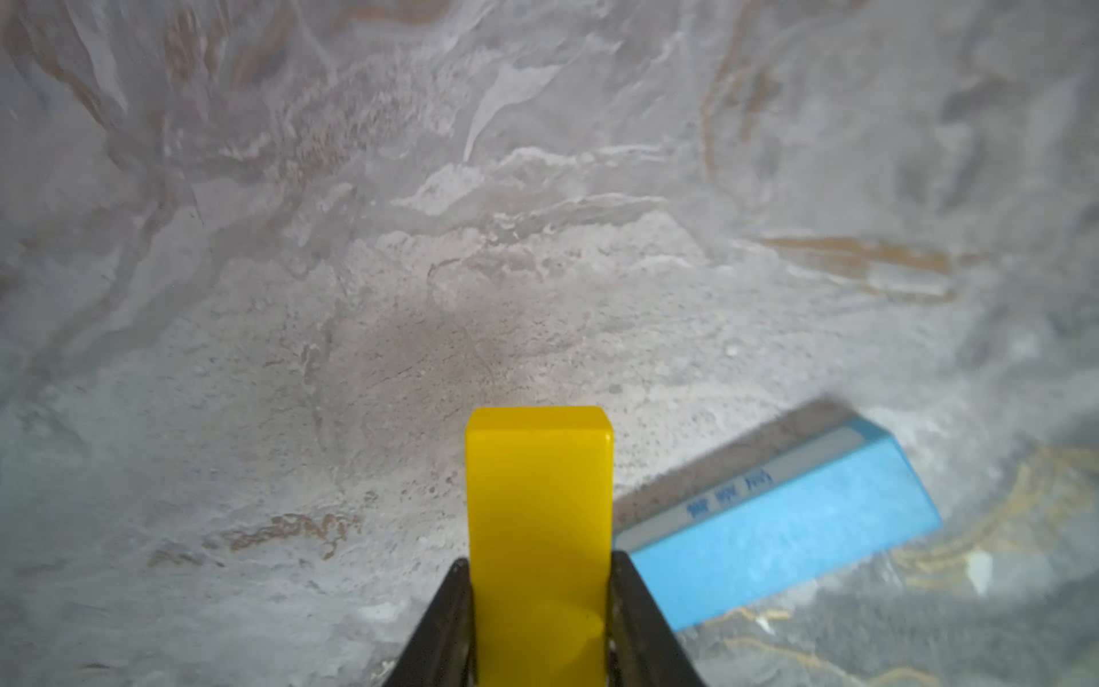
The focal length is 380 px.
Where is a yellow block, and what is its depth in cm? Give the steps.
Pixel: (540, 454)
Edge pixels: (470, 547), (610, 547)
Span in the image = 610 − 470 = 140 px
Actual span ≈ 2.8 cm
Distance = focal length × actual span / span in the image = 380 × 2.8 / 140 = 7.6 cm
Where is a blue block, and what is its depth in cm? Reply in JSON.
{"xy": [833, 502], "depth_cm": 10.6}
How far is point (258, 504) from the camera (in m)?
0.16
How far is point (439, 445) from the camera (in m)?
0.14
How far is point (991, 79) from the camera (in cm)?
9.6
